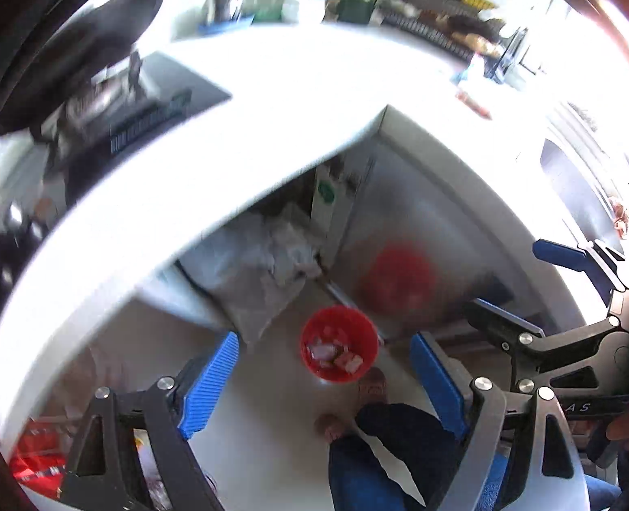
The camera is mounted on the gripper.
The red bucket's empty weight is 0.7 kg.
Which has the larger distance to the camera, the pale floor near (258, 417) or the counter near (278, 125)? pale floor
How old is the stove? I can't tell the stove's age from the photo.
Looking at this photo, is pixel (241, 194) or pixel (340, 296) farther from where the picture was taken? pixel (340, 296)
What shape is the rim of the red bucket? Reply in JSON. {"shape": "round"}
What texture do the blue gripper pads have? ridged or bumpy
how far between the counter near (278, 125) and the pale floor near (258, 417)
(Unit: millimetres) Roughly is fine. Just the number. 889
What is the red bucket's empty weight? The red bucket weighs 0.7 kg when empty.
